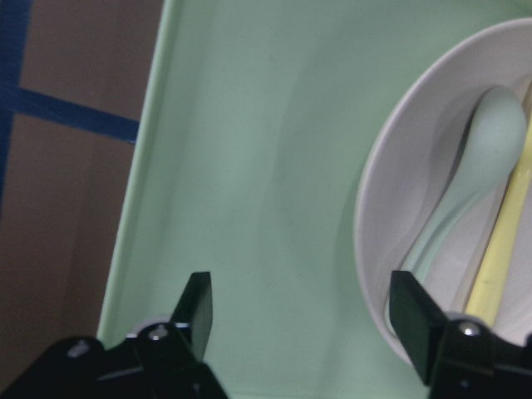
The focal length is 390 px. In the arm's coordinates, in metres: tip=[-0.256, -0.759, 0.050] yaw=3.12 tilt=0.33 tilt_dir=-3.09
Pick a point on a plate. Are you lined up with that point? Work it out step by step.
Plate: pixel (414, 155)
Where the gripper would land: (270, 259)
Gap right in the image ~ 0.080 m
Gap up in the image ~ 0.051 m
Image right, in the arm's axes = (cos(yaw), sin(yaw)) = (cos(3.12), sin(3.12)) = (-1.000, 0.022)
Image up, in the arm's axes = (-sin(yaw), cos(yaw)) = (-0.022, -1.000)
Move = gap right * image right + gap up * image up = 0.080 * (-1.000, 0.022) + 0.051 * (-0.022, -1.000) = (-0.081, -0.049) m
Goal = tip + move = (-0.256, -0.759) + (-0.081, -0.049) = (-0.337, -0.808) m
Distance to move = sqrt((-0.081)**2 + (-0.049)**2) = 0.095 m
Lined up (within 0.02 m)? 0.095 >= 0.02, so no
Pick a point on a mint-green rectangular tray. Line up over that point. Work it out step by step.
Mint-green rectangular tray: pixel (272, 96)
Where the gripper would land: (270, 259)
Gap right in the image ~ 0.002 m
Gap up in the image ~ 0.081 m
Image right, in the arm's axes = (cos(yaw), sin(yaw)) = (cos(3.12), sin(3.12)) = (-1.000, 0.022)
Image up, in the arm's axes = (-sin(yaw), cos(yaw)) = (-0.022, -1.000)
Move = gap right * image right + gap up * image up = 0.002 * (-1.000, 0.022) + 0.081 * (-0.022, -1.000) = (-0.004, -0.081) m
Goal = tip + move = (-0.256, -0.759) + (-0.004, -0.081) = (-0.260, -0.840) m
Distance to move = sqrt((-0.004)**2 + (-0.081)**2) = 0.081 m
Already lined up (within 0.02 m)? 0.081 >= 0.02, so no
